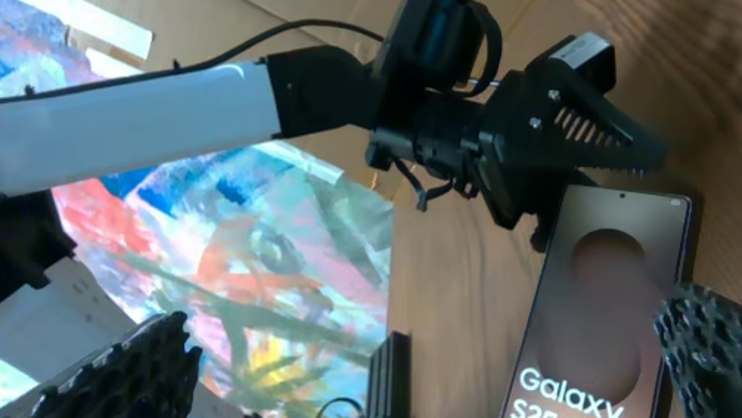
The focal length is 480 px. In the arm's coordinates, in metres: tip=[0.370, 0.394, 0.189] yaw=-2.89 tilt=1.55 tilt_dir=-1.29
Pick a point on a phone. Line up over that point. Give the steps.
Phone: at (589, 386)
Where the gripper would land: below the picture
Error right in the picture ≈ -0.073 m
Error up in the picture ≈ 0.110 m
Picture right, in the arm's axes = (cos(yaw), sin(yaw)) = (cos(-2.89), sin(-2.89)) = (-0.969, -0.249)
Picture up, in the arm's axes = (-sin(yaw), cos(yaw)) = (0.249, -0.969)
Move = error right × picture right + error up × picture up = -0.073 × (-0.969, -0.249) + 0.110 × (0.249, -0.969) = (0.098, -0.088) m
New position = tip + move = (0.370, 0.394) + (0.098, -0.088) = (0.468, 0.306) m
Length of the move = √(0.098² + (-0.088)²) = 0.132 m
Lined up before the move (within 0.02 m)? 0.132 ≥ 0.02, so no
